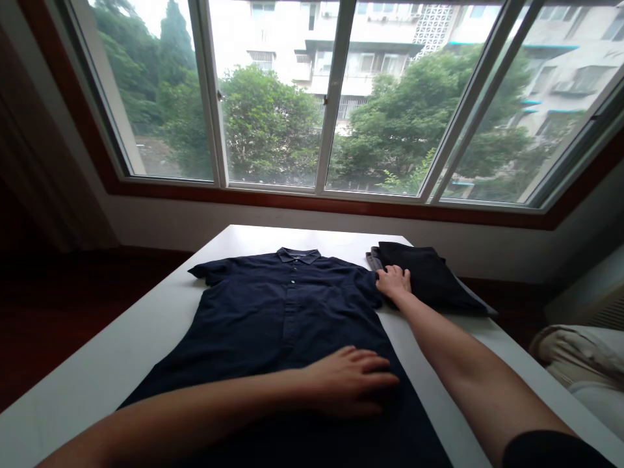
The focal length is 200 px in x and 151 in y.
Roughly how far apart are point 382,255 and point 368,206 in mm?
1261

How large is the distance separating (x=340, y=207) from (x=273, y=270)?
1310mm

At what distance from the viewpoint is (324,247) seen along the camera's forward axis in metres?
0.869

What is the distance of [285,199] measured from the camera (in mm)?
1672

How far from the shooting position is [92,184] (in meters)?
1.467

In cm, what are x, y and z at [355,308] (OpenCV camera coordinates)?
(11.1, 25.4, 52.8)

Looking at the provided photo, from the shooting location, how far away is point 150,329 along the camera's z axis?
0.421 m

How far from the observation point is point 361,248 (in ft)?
2.864

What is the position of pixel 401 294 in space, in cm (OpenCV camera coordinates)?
(21.9, 19.6, 51.0)

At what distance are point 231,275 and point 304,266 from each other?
0.790ft

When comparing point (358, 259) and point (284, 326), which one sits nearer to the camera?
point (284, 326)

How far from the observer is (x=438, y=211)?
1866 millimetres

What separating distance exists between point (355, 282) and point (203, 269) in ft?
1.556

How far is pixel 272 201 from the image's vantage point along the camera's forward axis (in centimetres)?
172.2

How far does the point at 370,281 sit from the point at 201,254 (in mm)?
624

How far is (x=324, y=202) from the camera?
175.2cm

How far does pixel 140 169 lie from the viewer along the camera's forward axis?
1.603 meters

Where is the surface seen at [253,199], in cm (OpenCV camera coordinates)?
(-50.1, -38.8, 169.3)

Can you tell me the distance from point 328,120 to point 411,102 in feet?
29.145
